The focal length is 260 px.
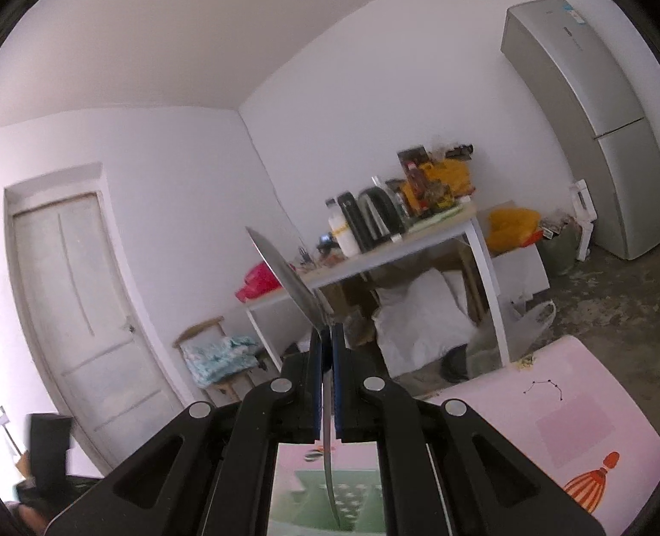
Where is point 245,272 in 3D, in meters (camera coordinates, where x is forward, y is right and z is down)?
(2.006, -0.667, 0.035)

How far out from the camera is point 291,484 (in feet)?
1.025

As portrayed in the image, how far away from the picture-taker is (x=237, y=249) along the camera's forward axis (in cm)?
201.8

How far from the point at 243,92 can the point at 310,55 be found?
0.872 meters

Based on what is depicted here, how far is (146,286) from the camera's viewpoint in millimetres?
1350

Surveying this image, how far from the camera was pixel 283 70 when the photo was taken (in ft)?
7.069

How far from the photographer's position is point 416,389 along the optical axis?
1133mm

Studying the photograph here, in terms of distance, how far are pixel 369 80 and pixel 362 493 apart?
2.423 metres

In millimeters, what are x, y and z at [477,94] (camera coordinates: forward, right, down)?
(1412, 1098, -1281)

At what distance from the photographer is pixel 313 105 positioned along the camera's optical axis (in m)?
2.118

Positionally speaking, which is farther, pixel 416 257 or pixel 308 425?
pixel 416 257

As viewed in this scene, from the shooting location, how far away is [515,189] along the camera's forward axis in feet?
4.912

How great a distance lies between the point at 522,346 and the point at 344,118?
2.097 metres

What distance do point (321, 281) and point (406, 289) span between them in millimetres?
637

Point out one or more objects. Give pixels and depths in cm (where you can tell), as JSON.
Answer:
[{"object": "table", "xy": [563, 424]}, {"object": "utensil caddy", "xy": [353, 501]}, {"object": "metal ladle", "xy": [285, 274], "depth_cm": 11.0}]

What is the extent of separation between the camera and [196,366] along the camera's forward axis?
4.039 feet

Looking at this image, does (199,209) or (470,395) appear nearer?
(470,395)

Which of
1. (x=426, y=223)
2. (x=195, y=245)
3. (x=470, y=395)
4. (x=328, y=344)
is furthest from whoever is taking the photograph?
(x=195, y=245)
